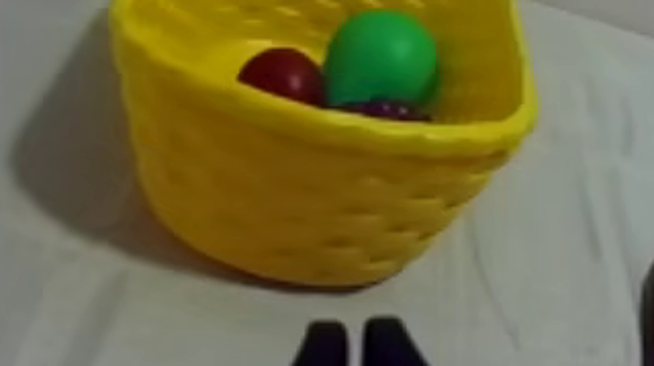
The camera is separated from the spot at pixel [43, 121] by 40 cm.
Seen from the camera, the spot at pixel [5, 25] lies at a depth of 46 cm.
Measured point to point, the spot at pixel [5, 25] and the spot at pixel [440, 135] are 31 cm apart.
From the look of it, the spot at pixel [405, 156] is 29 cm from the camera.
Out of the spot at pixel [409, 146] and the spot at pixel [364, 86], the one further from the camera is the spot at pixel [364, 86].
